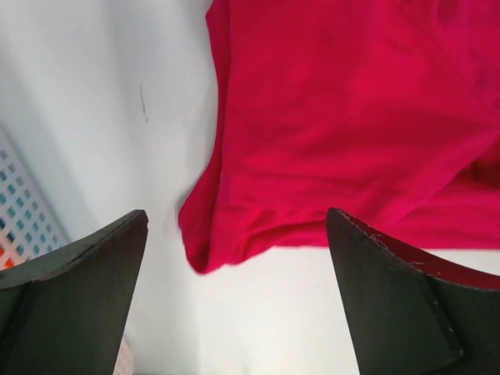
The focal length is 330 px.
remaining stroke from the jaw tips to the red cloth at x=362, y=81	3 inches
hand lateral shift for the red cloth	3 inches right
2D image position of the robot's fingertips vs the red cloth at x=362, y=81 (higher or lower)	lower
